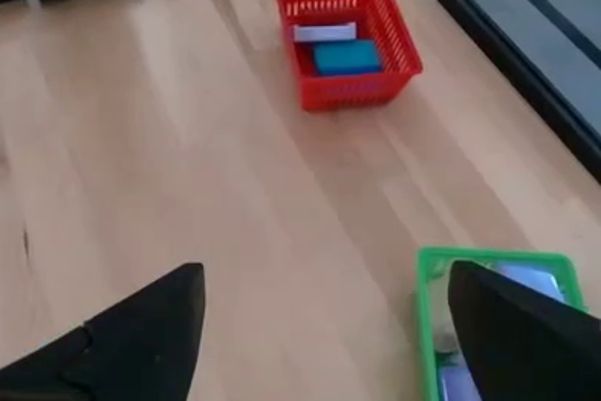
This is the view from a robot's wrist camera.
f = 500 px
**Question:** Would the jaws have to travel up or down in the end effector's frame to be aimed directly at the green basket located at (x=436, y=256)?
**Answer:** Down.

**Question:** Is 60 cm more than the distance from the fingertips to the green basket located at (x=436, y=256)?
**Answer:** Yes.

